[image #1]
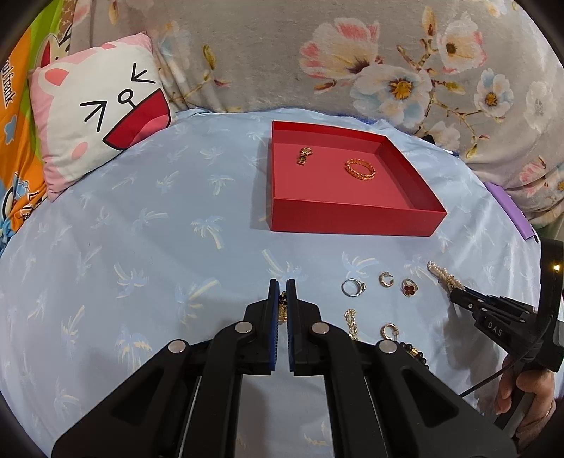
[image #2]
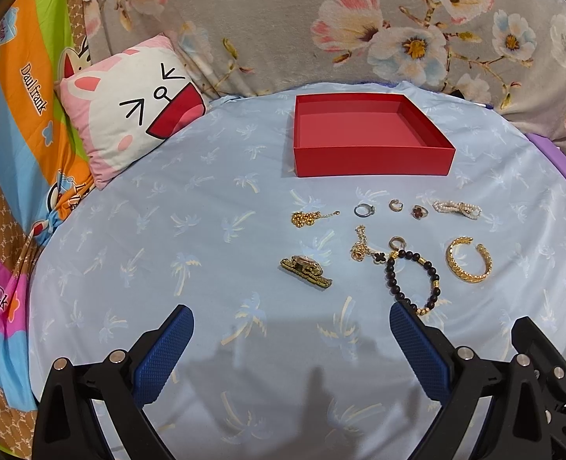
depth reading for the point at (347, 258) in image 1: 23.4 centimeters
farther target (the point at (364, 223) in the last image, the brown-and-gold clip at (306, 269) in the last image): the point at (364, 223) in the last image
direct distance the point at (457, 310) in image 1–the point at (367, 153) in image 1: 35.2 centimeters
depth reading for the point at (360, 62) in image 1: 37.0 centimeters
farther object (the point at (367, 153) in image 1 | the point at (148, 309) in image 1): the point at (367, 153) in image 1
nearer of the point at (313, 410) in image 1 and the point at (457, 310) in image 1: the point at (313, 410) in image 1
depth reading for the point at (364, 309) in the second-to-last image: 19.1 centimeters
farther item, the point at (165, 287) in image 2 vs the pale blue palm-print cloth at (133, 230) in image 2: the pale blue palm-print cloth at (133, 230) in image 2
